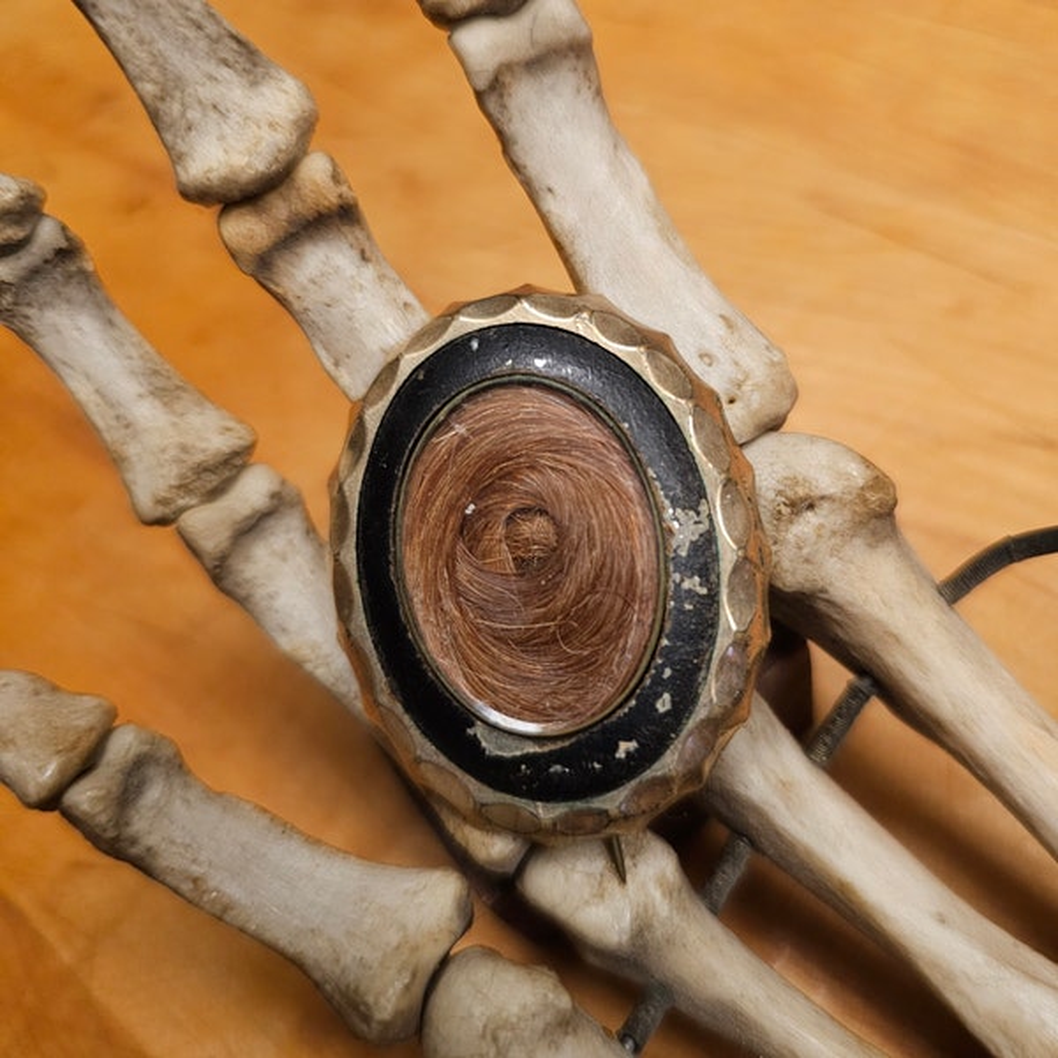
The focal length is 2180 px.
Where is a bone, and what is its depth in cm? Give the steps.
Pixel: (275, 882)
Edges: (89, 773), (431, 974)
Size in the image = sqrt((431 - 89)**2 + (974 - 773)**2) = 397 px
True size ~ 3.3 cm
Distance from the camera = focal length * true size / size in the image = 2180 * 3.3 / 397 = 18.1 cm
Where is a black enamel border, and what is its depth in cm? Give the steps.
Pixel: (685, 563)
Edges: (501, 327), (579, 799)
Size in the image = sqrt((579 - 501)**2 + (799 - 327)**2) = 478 px
True size ~ 3.8 cm
Distance from the camera = focal length * true size / size in the image = 2180 * 3.8 / 478 = 17.3 cm
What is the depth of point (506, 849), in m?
0.183
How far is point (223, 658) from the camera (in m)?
0.229
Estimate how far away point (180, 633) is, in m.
0.231
